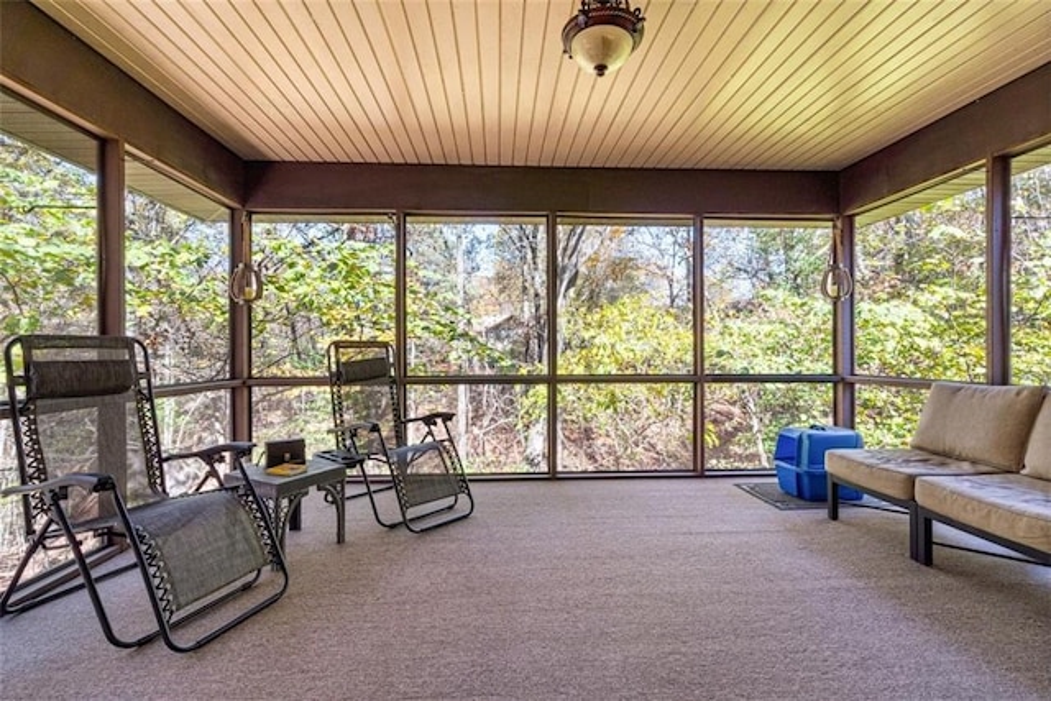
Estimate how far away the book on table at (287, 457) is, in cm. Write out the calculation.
Endpoints: (264, 457), (306, 457)
Physical size ≈ 23.9 cm
Apparent size = 306 - 264 = 42 px
Focal length ≈ 510 px
Depth = focal length × physical size / apparent size = 510 × 23.9 / 42 = 290.2 cm
